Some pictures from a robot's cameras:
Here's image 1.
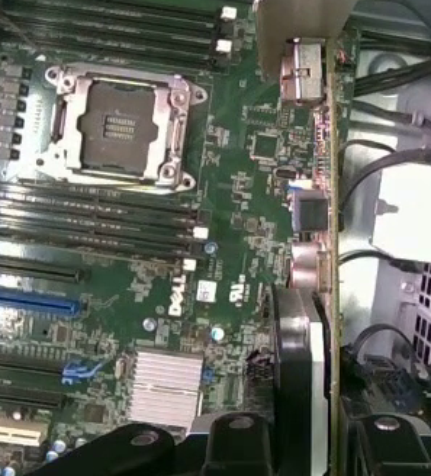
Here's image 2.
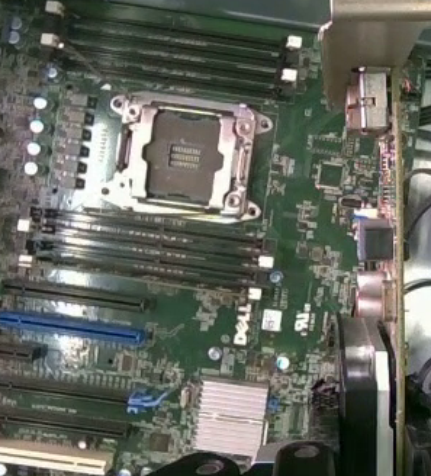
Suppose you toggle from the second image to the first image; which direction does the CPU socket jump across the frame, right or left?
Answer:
Left.
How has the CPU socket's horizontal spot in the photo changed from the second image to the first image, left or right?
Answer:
Left.
